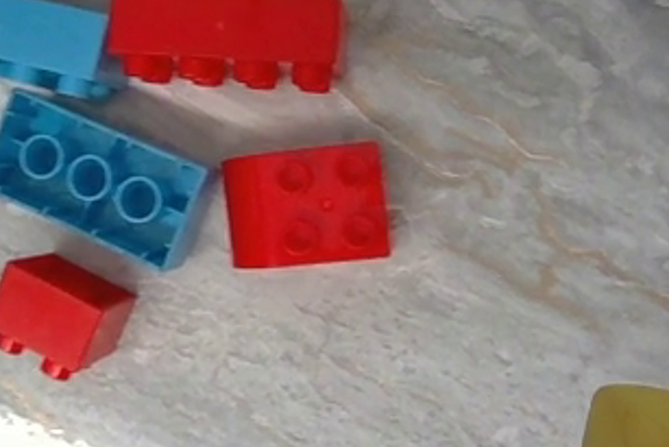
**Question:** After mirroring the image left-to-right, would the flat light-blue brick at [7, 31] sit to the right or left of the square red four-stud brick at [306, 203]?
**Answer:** right

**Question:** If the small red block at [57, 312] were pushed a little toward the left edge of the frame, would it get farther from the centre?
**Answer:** yes

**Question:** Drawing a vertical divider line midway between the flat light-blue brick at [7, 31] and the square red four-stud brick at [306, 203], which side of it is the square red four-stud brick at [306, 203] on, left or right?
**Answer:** right

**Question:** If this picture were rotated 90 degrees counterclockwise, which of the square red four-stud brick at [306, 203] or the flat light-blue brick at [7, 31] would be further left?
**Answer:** the flat light-blue brick

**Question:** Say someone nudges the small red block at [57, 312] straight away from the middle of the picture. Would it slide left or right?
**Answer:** left

